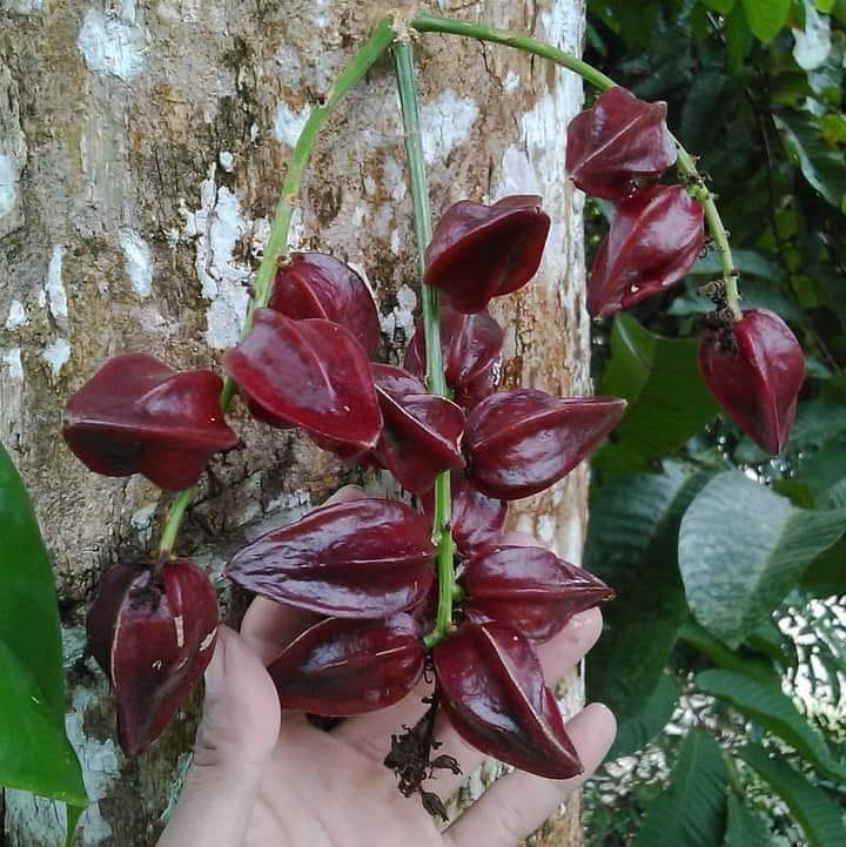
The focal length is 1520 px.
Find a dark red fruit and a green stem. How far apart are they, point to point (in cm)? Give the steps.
Dark red fruit: pixel (342, 560), depth ≈ 43.2 cm
Green stem: pixel (430, 331), depth ≈ 45.5 cm
Gap across the image ≈ 7.1 cm
Depth gap = 45.5 - 43.2 = 2.3 cm
Distance = sqrt(gap across the image^2 + depth gap^2) = sqrt(7.1^2 + 2.3^2) = 7.5 cm
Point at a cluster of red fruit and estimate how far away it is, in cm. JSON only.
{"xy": [417, 448], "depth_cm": 42.8}
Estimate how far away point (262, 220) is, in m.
0.508
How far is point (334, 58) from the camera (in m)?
0.513
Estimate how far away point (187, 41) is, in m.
0.502
